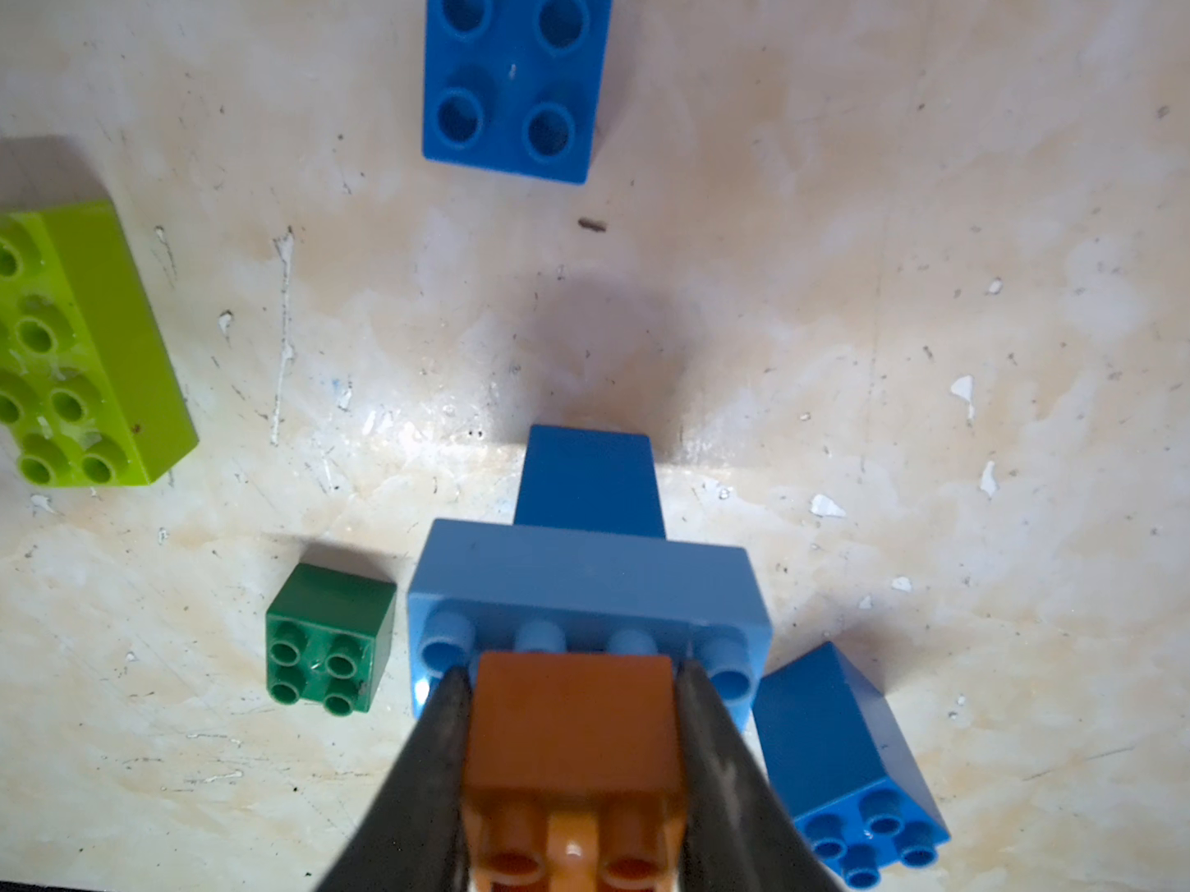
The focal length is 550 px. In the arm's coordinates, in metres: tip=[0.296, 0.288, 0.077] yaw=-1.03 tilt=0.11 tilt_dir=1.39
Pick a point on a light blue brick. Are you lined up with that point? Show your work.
Light blue brick: pixel (582, 581)
Where the gripper would land: (570, 695)
Error right in the picture ~ 0.001 m
Error up in the picture ~ 0.013 m
Picture right, in the arm's axes = (cos(yaw), sin(yaw)) = (cos(-1.03), sin(-1.03)) = (0.515, -0.857)
Picture up, in the arm's axes = (-sin(yaw), cos(yaw)) = (0.857, 0.515)
Move = error right * picture right + error up * picture up = 0.001 * (0.515, -0.857) + 0.013 * (0.857, 0.515) = (0.012, 0.006) m
New position = tip + move = (0.296, 0.288) + (0.012, 0.006) = (0.308, 0.294) m
Distance to move = sqrt(0.012**2 + 0.006**2) = 0.013 m
Lined up (within 0.02 m)? 0.013 < 0.02, so yes
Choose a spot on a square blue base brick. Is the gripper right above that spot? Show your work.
Square blue base brick: pixel (590, 484)
Where the gripper would land: (570, 695)
Error right in the picture ~ 0.001 m
Error up in the picture ~ 0.013 m
Picture right, in the arm's axes = (cos(yaw), sin(yaw)) = (cos(-1.03), sin(-1.03)) = (0.515, -0.857)
Picture up, in the arm's axes = (-sin(yaw), cos(yaw)) = (0.857, 0.515)
Move = error right * picture right + error up * picture up = 0.001 * (0.515, -0.857) + 0.013 * (0.857, 0.515) = (0.012, 0.006) m
New position = tip + move = (0.296, 0.288) + (0.012, 0.006) = (0.308, 0.294) m
Distance to move = sqrt(0.012**2 + 0.006**2) = 0.013 m
Lined up (within 0.02 m)? 0.013 < 0.02, so yes
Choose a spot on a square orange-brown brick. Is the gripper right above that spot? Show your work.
Square orange-brown brick: pixel (572, 737)
Where the gripper would land: (570, 695)
Error right in the picture ~ 0.002 m
Error up in the picture ~ 0.011 m, ignoring height (the point only appears below the landing spot because of the viewpoint)
Picture right, in the arm's axes = (cos(yaw), sin(yaw)) = (cos(-1.03), sin(-1.03)) = (0.515, -0.857)
Picture up, in the arm's axes = (-sin(yaw), cos(yaw)) = (0.857, 0.515)
Move = error right * picture right + error up * picture up = 0.002 * (0.515, -0.857) + 0.011 * (0.857, 0.515) = (0.010, 0.004) m
New position = tip + move = (0.296, 0.288) + (0.010, 0.004) = (0.306, 0.292) m
Distance to move = sqrt(0.010**2 + 0.004**2) = 0.011 m
Lined up (within 0.02 m)? 0.011 < 0.02, so yes
